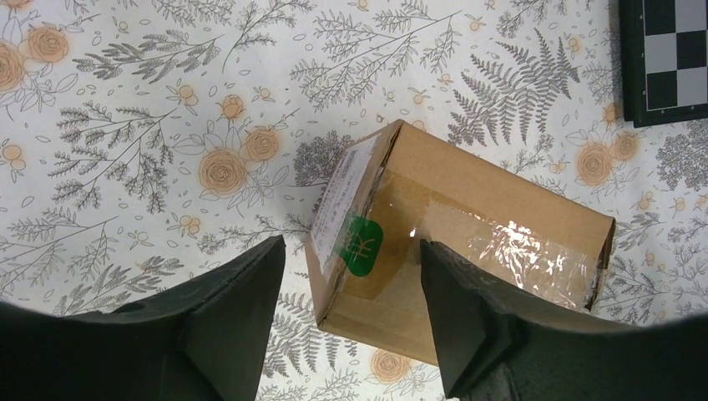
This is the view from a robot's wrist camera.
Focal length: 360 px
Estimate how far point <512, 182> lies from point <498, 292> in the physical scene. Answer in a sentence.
The segment joining point <498, 292> and point <512, 182> has a length of 8cm.

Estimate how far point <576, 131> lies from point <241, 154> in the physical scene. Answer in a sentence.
The segment joining point <241, 154> and point <576, 131> has a length of 33cm.

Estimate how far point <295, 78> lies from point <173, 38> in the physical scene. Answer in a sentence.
The segment joining point <173, 38> and point <295, 78> has a length of 10cm.

